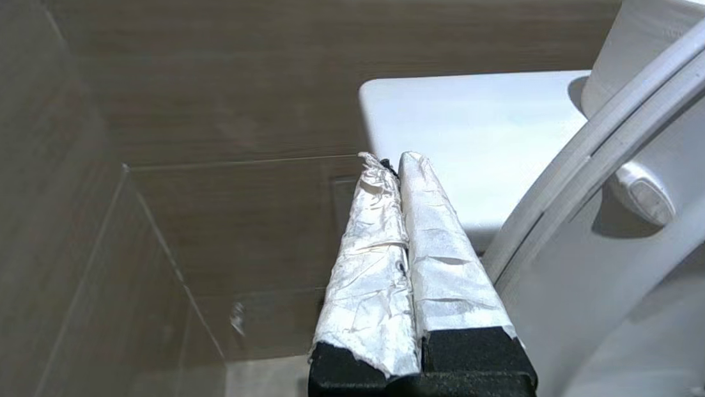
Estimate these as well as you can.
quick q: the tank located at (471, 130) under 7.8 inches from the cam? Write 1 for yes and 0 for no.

0

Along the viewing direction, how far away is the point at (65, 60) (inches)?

15.7 inches.

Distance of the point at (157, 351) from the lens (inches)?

24.0 inches.

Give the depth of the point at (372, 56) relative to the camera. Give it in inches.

18.0 inches.

